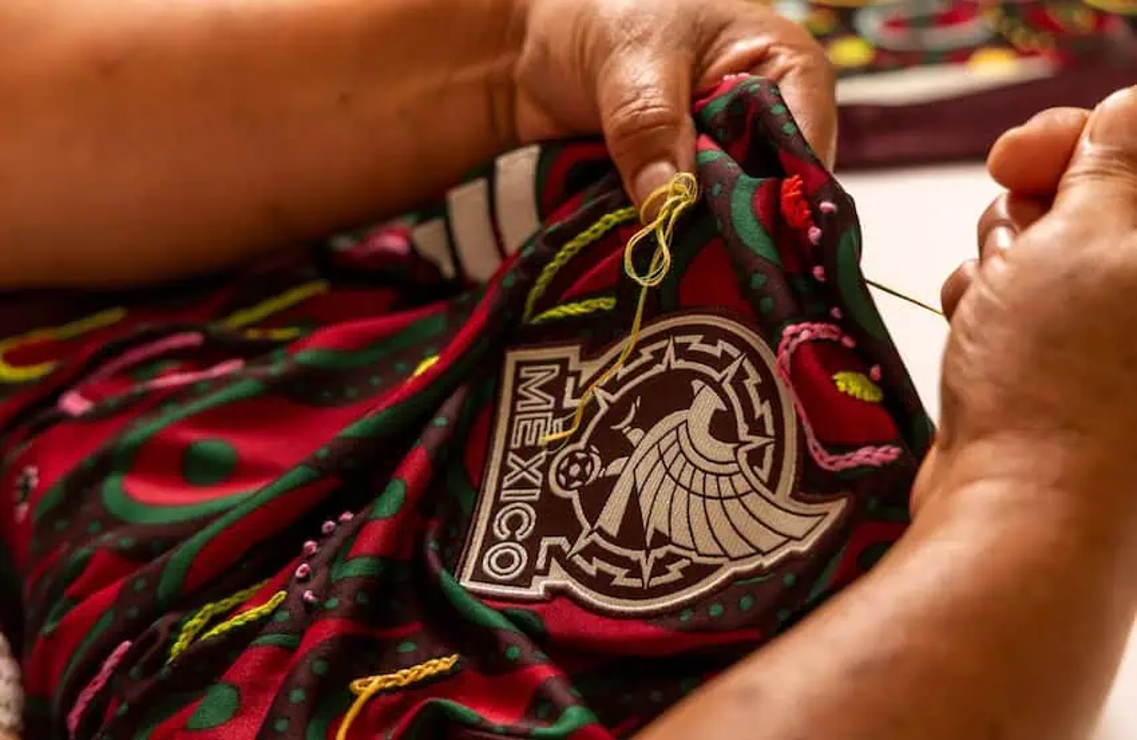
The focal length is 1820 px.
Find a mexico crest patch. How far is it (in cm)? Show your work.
Pixel: (641, 471)
Edge pixels: (470, 533), (796, 423)
Size in the image = sqrt((796 - 470)^2 + (533 - 423)^2) = 344 px
Actual size ≈ 7.8 cm
Depth = focal length * actual size / size in the image = 1820 * 7.8 / 344 = 41.3 cm
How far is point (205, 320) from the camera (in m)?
0.515
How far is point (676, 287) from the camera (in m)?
0.423
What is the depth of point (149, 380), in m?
0.493
